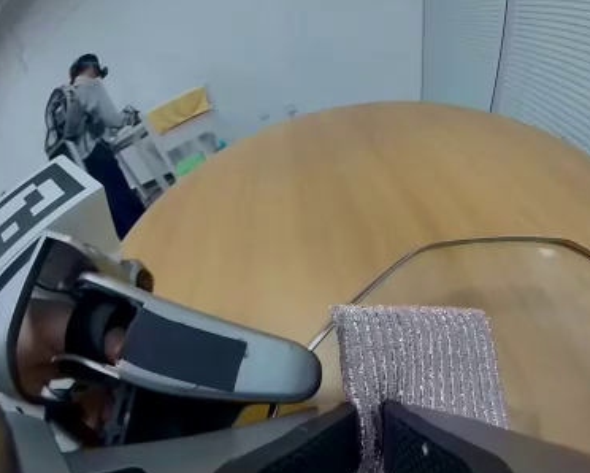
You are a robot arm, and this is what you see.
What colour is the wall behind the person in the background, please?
The wall is a pale bluish white.
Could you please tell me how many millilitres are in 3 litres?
3,000 millilitres
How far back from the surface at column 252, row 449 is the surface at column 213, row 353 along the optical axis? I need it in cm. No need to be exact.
3 cm
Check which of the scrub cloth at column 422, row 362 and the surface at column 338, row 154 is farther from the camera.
the surface at column 338, row 154
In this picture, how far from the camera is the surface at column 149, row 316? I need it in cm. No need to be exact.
9 cm
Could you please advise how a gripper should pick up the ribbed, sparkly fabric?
Pinch it gently by an edge.
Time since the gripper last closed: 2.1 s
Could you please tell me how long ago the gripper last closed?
2.1 seconds ago
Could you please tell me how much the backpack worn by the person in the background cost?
I'm sorry, but I can't tell its price from a photo.
